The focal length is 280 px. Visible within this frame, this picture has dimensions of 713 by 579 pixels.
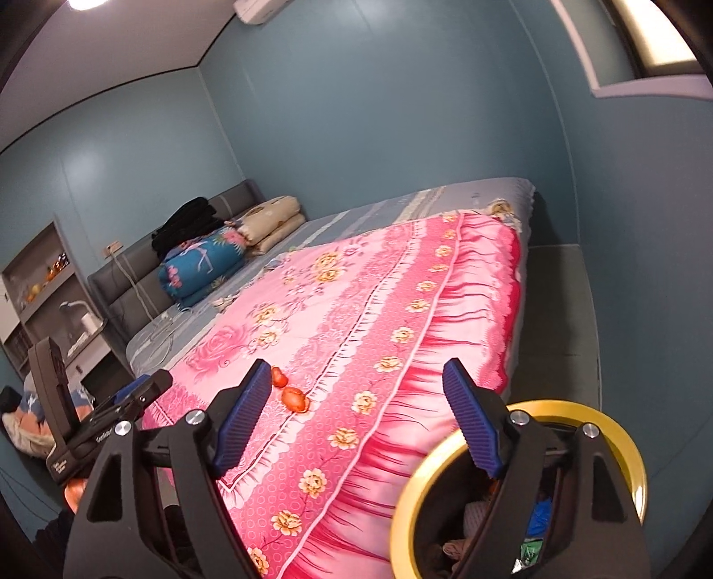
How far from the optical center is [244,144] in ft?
7.310

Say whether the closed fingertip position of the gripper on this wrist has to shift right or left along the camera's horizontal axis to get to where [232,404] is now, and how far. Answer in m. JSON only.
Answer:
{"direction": "left", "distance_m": 0.050}

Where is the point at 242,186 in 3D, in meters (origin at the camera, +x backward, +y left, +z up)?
(-2.421, 1.152, 1.020)

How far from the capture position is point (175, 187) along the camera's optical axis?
6.335ft

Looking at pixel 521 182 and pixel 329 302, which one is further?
pixel 521 182

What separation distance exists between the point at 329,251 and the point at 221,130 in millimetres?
2222

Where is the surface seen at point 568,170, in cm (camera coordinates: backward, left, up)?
(-105.9, -114.4, 64.6)

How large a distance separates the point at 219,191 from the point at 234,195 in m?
0.168

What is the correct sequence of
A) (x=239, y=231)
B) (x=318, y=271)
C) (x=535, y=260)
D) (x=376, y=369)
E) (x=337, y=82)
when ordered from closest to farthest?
(x=376, y=369)
(x=318, y=271)
(x=535, y=260)
(x=337, y=82)
(x=239, y=231)

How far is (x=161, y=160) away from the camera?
70.08 inches

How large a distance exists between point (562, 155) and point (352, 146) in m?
1.360

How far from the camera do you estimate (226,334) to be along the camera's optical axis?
0.953 meters

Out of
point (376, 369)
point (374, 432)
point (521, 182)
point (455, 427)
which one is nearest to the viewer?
point (455, 427)

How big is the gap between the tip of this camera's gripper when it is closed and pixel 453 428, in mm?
309

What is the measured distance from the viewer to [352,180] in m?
1.907

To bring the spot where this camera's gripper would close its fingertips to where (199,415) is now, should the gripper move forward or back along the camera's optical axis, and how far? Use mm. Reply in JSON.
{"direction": "back", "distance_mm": 49}

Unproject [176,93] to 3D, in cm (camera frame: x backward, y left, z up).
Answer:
(-173.0, 181.5, 194.9)

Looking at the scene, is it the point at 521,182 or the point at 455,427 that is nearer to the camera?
the point at 455,427

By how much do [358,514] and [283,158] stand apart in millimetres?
2409

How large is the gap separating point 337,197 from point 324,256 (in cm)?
106.2

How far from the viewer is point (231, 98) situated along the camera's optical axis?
6.357 ft

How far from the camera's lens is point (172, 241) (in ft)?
4.960

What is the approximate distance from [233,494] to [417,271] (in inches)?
27.61

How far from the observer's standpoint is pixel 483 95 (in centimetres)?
109.1

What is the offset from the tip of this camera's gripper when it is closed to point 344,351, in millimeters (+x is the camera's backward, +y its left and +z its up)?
(-477, 33, -103)

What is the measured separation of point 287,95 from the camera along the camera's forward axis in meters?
1.692
